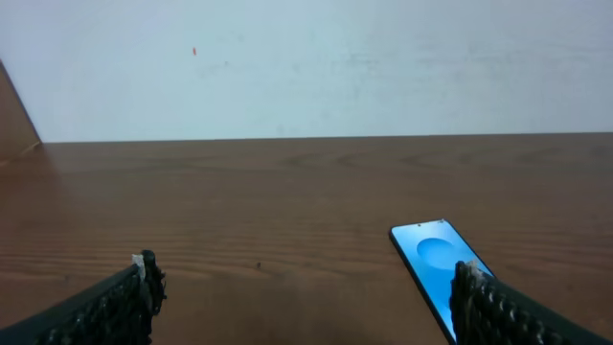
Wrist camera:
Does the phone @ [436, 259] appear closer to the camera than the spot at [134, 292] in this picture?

No.

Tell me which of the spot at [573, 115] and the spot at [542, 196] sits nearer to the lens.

That's the spot at [542, 196].

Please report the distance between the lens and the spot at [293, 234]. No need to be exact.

It's roughly 37 cm from the lens.

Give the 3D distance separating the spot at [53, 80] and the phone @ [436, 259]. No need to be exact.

It's about 70 cm.

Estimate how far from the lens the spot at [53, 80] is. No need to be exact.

That's 57 cm.

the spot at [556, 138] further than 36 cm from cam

Yes.

